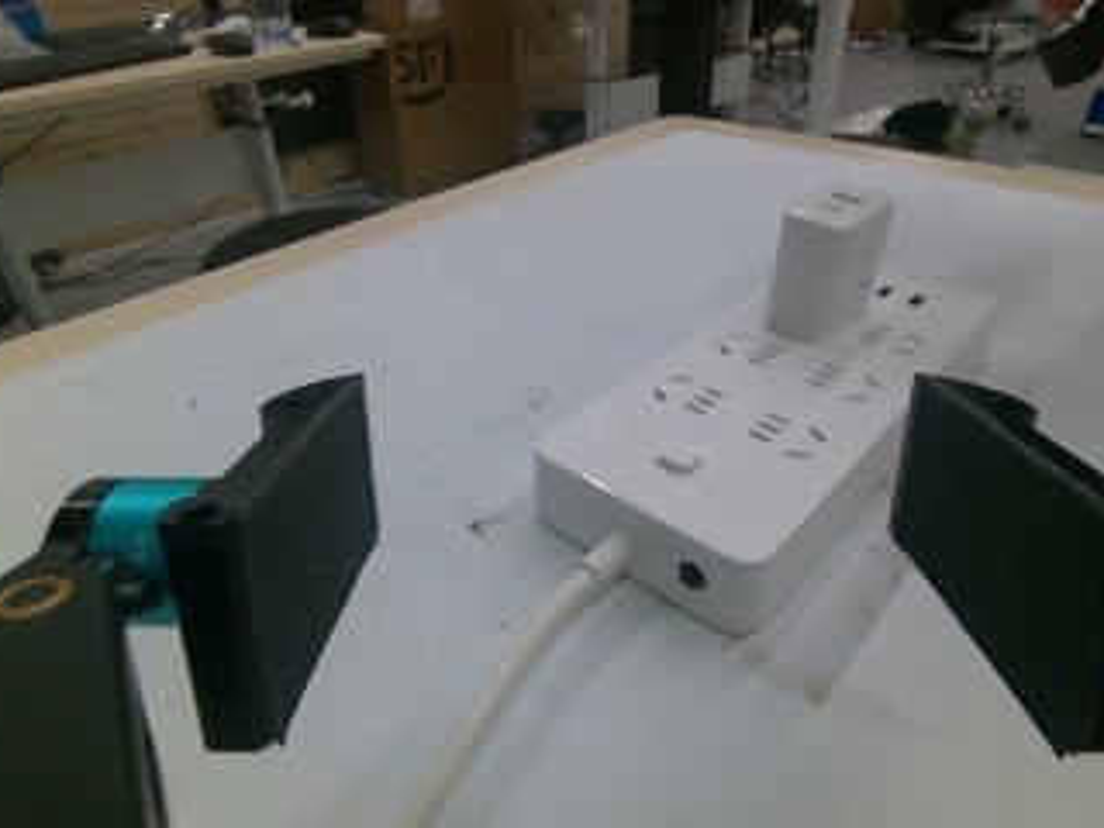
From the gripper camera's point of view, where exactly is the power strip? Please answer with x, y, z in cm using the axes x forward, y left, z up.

[23.8, -5.1, -1.4]

